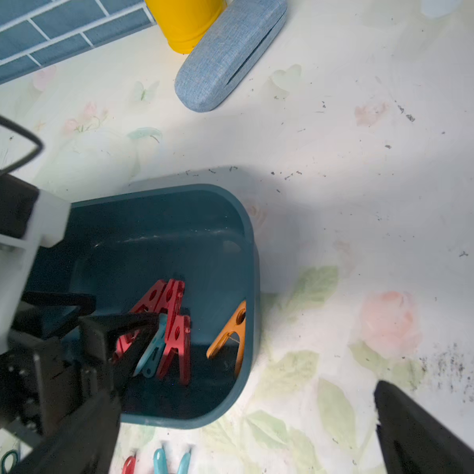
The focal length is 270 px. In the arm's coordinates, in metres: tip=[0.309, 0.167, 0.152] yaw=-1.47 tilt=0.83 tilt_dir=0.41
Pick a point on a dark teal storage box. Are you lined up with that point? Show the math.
Dark teal storage box: pixel (179, 232)
Spot straight below the gripper: (294, 364)
Gap right in the picture ≈ -0.116 m
Gap up in the picture ≈ 0.119 m
Picture right, in the arm's axes = (cos(yaw), sin(yaw)) = (cos(-1.47), sin(-1.47)) = (0.101, -0.995)
Picture up, in the arm's axes = (-sin(yaw), cos(yaw)) = (0.995, 0.101)
Move = gap right · picture right + gap up · picture up = -0.116 · (0.101, -0.995) + 0.119 · (0.995, 0.101) = (0.107, 0.127) m
Goal = tip + move = (0.309, 0.167) + (0.107, 0.127) = (0.416, 0.294) m
Distance to move = √(0.107² + 0.127²) = 0.166 m
Lined up (within 0.02 m)? 0.166 ≥ 0.02, so no
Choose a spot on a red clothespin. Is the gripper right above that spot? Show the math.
Red clothespin: pixel (179, 343)
Spot straight below the gripper: (294, 364)
Gap right in the picture ≈ -0.101 m
Gap up in the picture ≈ 0.015 m
Picture right, in the arm's axes = (cos(yaw), sin(yaw)) = (cos(-1.47), sin(-1.47)) = (0.101, -0.995)
Picture up, in the arm's axes = (-sin(yaw), cos(yaw)) = (0.995, 0.101)
Move = gap right · picture right + gap up · picture up = -0.101 · (0.101, -0.995) + 0.015 · (0.995, 0.101) = (0.005, 0.102) m
Goal = tip + move = (0.309, 0.167) + (0.005, 0.102) = (0.314, 0.269) m
Distance to move = √(0.005² + 0.102²) = 0.102 m
Lined up (within 0.02 m)? 0.102 ≥ 0.02, so no
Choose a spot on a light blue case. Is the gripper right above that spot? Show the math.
Light blue case: pixel (242, 33)
Spot straight below the gripper: (294, 364)
Gap right in the picture ≈ -0.033 m
Gap up in the picture ≈ 0.315 m
Picture right, in the arm's axes = (cos(yaw), sin(yaw)) = (cos(-1.47), sin(-1.47)) = (0.101, -0.995)
Picture up, in the arm's axes = (-sin(yaw), cos(yaw)) = (0.995, 0.101)
Move = gap right · picture right + gap up · picture up = -0.033 · (0.101, -0.995) + 0.315 · (0.995, 0.101) = (0.310, 0.065) m
Goal = tip + move = (0.309, 0.167) + (0.310, 0.065) = (0.619, 0.232) m
Distance to move = √(0.310² + 0.065²) = 0.317 m
Lined up (within 0.02 m)? 0.317 ≥ 0.02, so no
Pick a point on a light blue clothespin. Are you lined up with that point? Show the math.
Light blue clothespin: pixel (145, 369)
Spot straight below the gripper: (294, 364)
Gap right in the picture ≈ -0.143 m
Gap up in the picture ≈ -0.009 m
Picture right, in the arm's axes = (cos(yaw), sin(yaw)) = (cos(-1.47), sin(-1.47)) = (0.101, -0.995)
Picture up, in the arm's axes = (-sin(yaw), cos(yaw)) = (0.995, 0.101)
Move = gap right · picture right + gap up · picture up = -0.143 · (0.101, -0.995) + (-0.009) · (0.995, 0.101) = (-0.023, 0.141) m
Goal = tip + move = (0.309, 0.167) + (-0.023, 0.141) = (0.286, 0.308) m
Distance to move = √((-0.023)² + 0.141²) = 0.143 m
Lined up (within 0.02 m)? 0.143 ≥ 0.02, so no
